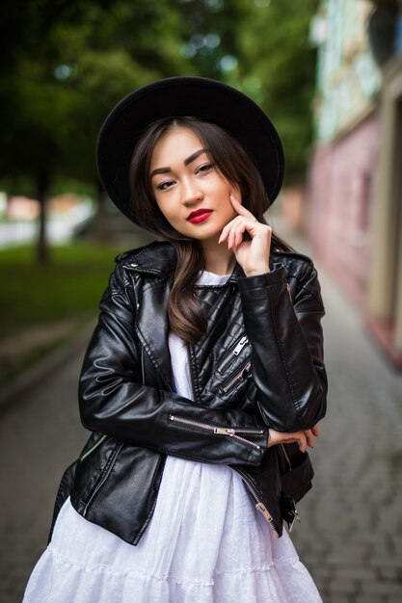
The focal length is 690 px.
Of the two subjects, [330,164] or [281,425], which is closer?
[281,425]

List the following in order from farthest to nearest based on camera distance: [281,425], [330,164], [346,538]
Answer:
[330,164], [346,538], [281,425]

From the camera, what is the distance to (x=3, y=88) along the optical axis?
9586mm

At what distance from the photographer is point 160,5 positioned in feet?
52.5

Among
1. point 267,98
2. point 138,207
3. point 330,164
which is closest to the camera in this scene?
point 138,207

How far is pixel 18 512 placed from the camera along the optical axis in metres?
4.24

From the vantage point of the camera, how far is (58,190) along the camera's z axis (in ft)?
155

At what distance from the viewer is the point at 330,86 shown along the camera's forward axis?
730 inches

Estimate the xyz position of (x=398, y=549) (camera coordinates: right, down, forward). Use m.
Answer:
(1.07, 1.34, 3.75)

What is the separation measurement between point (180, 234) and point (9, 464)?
363 centimetres

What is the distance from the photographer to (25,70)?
11.6 metres

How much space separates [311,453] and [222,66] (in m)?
24.4

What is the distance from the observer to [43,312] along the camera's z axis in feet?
38.1

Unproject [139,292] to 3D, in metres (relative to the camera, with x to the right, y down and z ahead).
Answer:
(-0.16, -0.02, 1.85)

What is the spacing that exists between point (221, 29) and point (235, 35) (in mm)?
1430

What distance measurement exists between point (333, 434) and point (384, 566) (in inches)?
81.7

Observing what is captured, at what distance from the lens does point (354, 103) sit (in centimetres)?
1380

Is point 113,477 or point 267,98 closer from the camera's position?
point 113,477

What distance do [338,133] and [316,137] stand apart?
8419 mm

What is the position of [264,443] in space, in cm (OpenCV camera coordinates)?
(15, 35, 169)

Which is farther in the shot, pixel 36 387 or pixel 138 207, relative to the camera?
pixel 36 387

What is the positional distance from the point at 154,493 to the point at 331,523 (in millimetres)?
2601

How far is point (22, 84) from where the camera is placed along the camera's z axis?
11109mm
